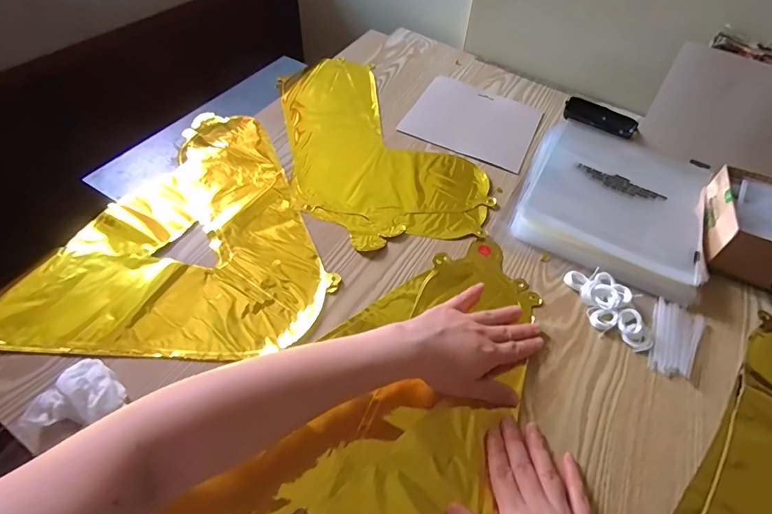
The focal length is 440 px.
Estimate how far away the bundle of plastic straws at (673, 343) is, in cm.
45.0
